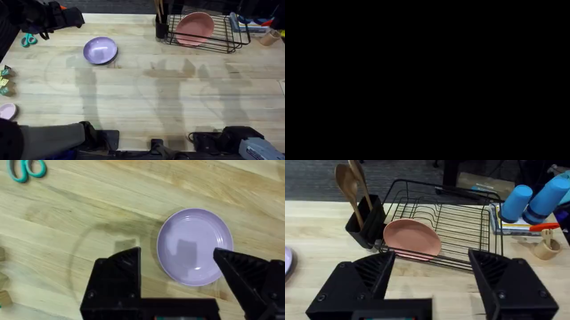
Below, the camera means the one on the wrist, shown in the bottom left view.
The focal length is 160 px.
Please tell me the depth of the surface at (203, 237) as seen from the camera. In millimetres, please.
388 millimetres from the camera.

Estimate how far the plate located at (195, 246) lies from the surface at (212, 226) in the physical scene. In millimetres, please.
Approximately 63 millimetres.

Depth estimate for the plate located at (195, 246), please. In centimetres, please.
About 38.6 centimetres from the camera.

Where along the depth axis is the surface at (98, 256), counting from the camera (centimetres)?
Estimated at 37.6 centimetres.

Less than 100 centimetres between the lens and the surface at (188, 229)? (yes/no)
yes

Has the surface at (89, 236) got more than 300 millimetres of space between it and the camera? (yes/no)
yes

